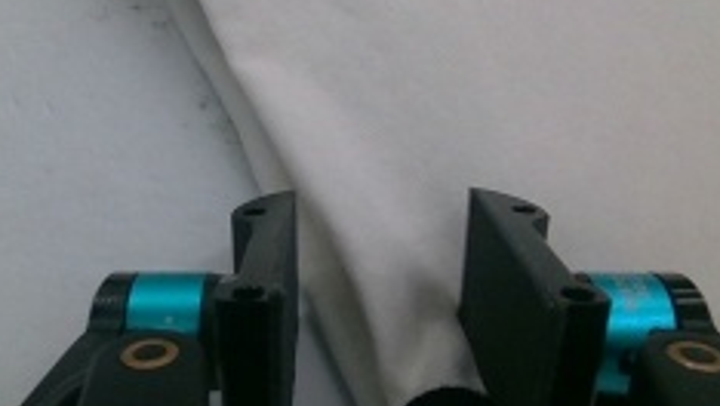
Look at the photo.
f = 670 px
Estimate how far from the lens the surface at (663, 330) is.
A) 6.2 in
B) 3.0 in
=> B)
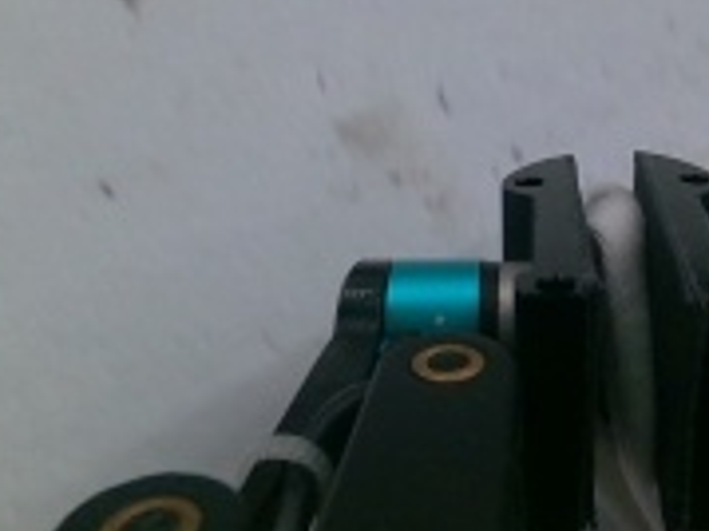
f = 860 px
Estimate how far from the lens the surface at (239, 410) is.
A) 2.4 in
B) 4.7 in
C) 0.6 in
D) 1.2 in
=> B)
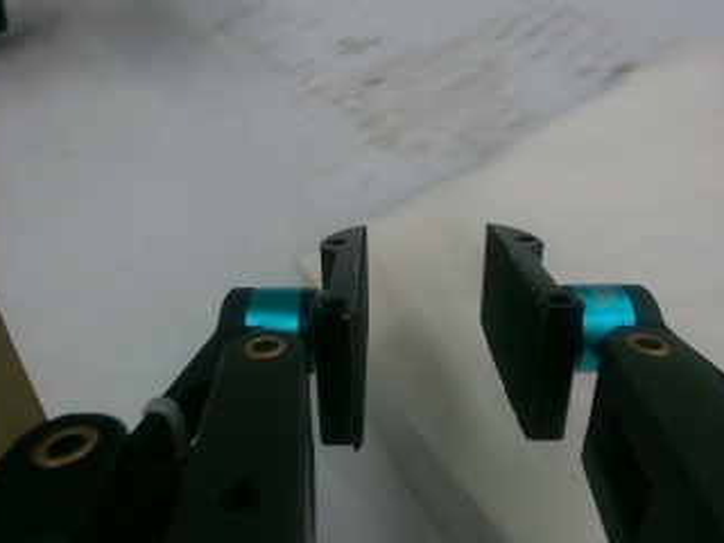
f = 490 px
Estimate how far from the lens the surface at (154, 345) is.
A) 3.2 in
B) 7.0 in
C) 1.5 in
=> B)
